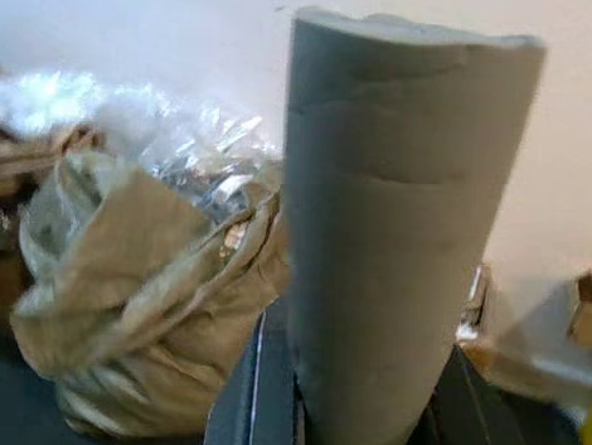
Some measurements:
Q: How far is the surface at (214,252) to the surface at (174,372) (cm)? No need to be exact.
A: approx. 21 cm
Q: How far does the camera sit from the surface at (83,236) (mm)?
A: approx. 726 mm
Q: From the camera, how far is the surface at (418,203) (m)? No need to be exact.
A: approx. 0.07 m
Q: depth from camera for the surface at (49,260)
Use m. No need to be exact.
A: approx. 0.85 m
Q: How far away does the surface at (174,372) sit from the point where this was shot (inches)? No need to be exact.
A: approx. 34 in
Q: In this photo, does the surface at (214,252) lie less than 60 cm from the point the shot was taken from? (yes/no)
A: no
